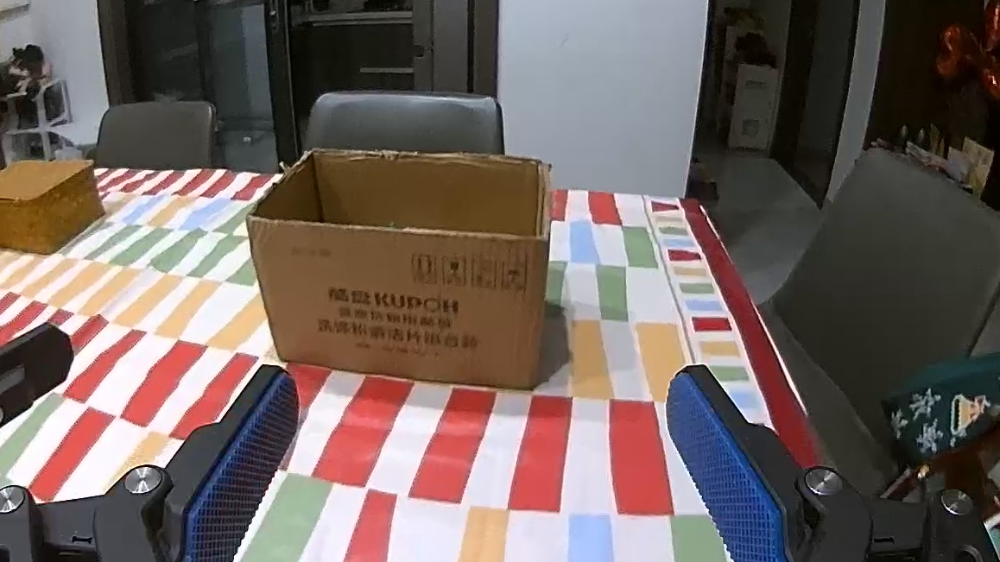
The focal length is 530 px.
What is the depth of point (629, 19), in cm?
139.8
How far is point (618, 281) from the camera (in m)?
0.592
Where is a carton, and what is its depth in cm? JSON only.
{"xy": [390, 262], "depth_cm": 38.5}
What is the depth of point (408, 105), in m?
0.960
